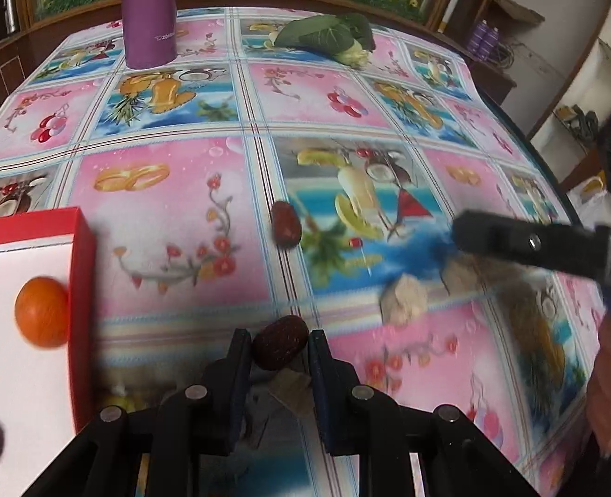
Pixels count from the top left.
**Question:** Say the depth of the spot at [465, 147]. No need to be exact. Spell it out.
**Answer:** Twenty-nine centimetres.

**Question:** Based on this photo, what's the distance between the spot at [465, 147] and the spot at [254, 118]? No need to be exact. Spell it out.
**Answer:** Twenty-five centimetres.

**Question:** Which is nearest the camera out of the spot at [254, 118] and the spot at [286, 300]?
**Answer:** The spot at [286, 300].

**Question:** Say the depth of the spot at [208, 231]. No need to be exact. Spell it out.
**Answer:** Fifteen centimetres.

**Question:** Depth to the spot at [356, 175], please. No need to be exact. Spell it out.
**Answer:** Twenty-one centimetres.

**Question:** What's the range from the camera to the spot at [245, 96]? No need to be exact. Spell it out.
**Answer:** Twenty-three centimetres.

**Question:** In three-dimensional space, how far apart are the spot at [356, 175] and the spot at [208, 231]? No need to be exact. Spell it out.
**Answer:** Eleven centimetres.

